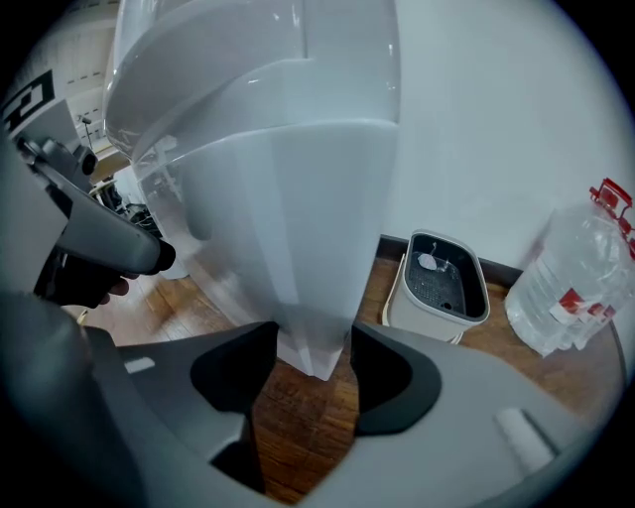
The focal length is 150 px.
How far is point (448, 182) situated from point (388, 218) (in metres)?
0.191

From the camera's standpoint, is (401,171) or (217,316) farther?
(217,316)

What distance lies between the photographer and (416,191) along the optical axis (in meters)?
0.326

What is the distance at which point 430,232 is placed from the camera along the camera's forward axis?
33.4 cm

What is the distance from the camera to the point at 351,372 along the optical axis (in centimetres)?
25.6

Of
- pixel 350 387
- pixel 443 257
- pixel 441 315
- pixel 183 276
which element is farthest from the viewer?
pixel 183 276

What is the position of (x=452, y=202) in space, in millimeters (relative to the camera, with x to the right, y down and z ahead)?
(344, -120, 292)

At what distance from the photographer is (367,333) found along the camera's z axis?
7.1 centimetres

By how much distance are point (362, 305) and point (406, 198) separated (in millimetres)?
307

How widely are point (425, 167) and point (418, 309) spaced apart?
31.7cm

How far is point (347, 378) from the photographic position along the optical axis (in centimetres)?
24.8

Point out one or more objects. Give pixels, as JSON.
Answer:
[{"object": "white door", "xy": [298, 258]}]

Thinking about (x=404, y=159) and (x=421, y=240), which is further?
(x=421, y=240)

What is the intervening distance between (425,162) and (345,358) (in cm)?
48.1

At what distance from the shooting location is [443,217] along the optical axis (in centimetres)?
32.4

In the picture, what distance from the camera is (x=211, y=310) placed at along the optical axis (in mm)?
378

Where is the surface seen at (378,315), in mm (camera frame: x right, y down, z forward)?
(159, 167, 353)

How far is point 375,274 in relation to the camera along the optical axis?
44.9 centimetres
